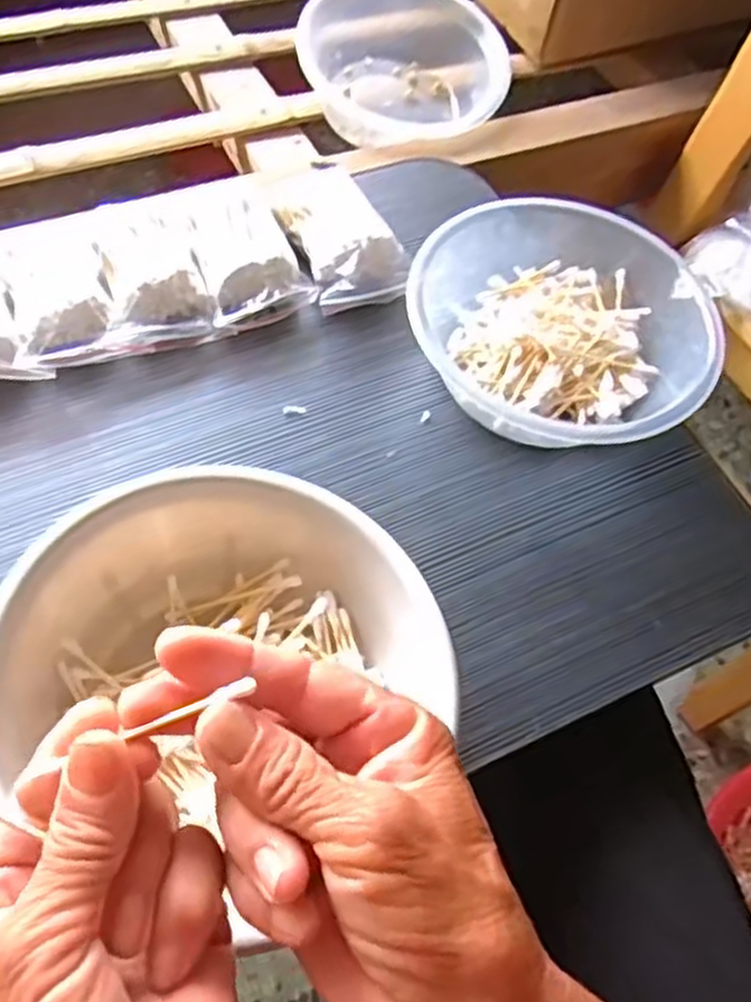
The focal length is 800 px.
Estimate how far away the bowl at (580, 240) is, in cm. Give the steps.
Edges: (409, 322), (722, 322)
True size ≈ 18.3 cm
Size in pixels = 722 − 409 = 313 px
Distance = focal length × true size ÷ size in pixels = 800 × 18.3 ÷ 313 = 46.8 cm
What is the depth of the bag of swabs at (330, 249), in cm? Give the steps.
Edges: (312, 168), (378, 303)
True size ≈ 9.5 cm
Size in pixels = √((378 − 312)² + (303 − 168)²) = 150 px
Distance = focal length × true size ÷ size in pixels = 800 × 9.5 ÷ 150 = 50.7 cm
